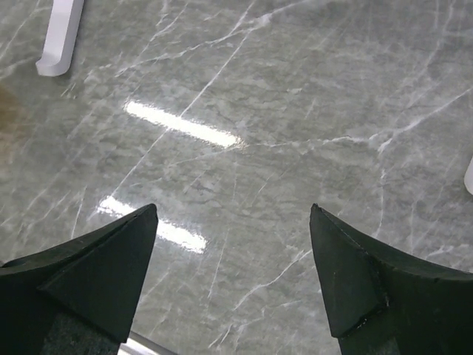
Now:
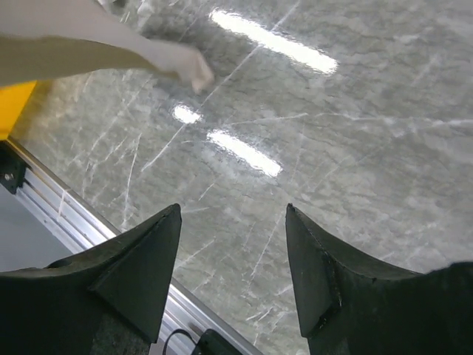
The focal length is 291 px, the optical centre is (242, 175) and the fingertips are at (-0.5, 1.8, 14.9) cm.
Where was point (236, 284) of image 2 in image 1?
[194, 311]
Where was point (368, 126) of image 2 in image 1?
[282, 150]
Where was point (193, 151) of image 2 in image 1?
[142, 192]
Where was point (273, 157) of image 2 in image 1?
[215, 185]
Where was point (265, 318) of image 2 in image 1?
[227, 338]
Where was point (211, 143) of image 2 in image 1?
[159, 181]
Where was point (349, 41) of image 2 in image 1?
[258, 94]
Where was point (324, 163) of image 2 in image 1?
[256, 182]
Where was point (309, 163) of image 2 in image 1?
[244, 184]
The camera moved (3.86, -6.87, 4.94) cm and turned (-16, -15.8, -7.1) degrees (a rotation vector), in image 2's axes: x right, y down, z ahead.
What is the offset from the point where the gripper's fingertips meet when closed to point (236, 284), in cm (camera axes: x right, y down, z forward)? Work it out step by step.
Same point in image 1: (194, 311)
Lens distortion: small
Corrected for the turn = (194, 311) rotated by (16, 15.8, 7.1) degrees = (266, 219)
Parallax in y = 219 - 284 = -65 px
Pixels from centre = 219 - 175 = 44 px
Depth = (focal length · move down - pixels from centre · move ahead) / parallax = (291 · (-6.87) - 44 · 4.94) / (-65) = (-1999.17 - 217.36) / (-65) = -2216.53 / (-65) = 34.1 cm
Right of the camera = (x - centre x) · depth / focal length = (236 - 242) · 34.1 / 291 = -0.7 cm
Down from the camera = (y - centre y) · depth / focal length = (284 - 175) · 34.1 / 291 = 12.8 cm
Offset = (right, down, depth) - fingertips = (-0.7, 12.8, 34.1) - (-0.5, 1.8, 14.9) = (-0.2, 11.0, 19.2) cm
Between the fingers? no
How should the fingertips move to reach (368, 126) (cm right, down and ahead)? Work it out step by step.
Same point in image 1: (282, 150)
Lens distortion: small
Corrected for the turn = (282, 150) rotated by (16, 15.8, 7.1) degrees = (384, 69)
Parallax in y = 69 - 126 = -57 px
Pixels from centre = 69 - 175 = -106 px
Depth = (focal length · move down - pixels from centre · move ahead) / parallax = (291 · (-6.87) - (-106) · 4.94) / (-57) = (-1999.17 - (-523.64)) / (-57) = -1475.53 / (-57) = 25.9 cm
Right of the camera = (x - centre x) · depth / focal length = (368 - 242) · 25.9 / 291 = 11.2 cm
Down from the camera = (y - centre y) · depth / focal length = (126 - 175) · 25.9 / 291 = -4.4 cm
Offset = (right, down, depth) - fingertips = (11.2, -4.4, 25.9) - (-0.5, 1.8, 14.9) = (11.7, -6.2, 11.0) cm
Between the fingers? no
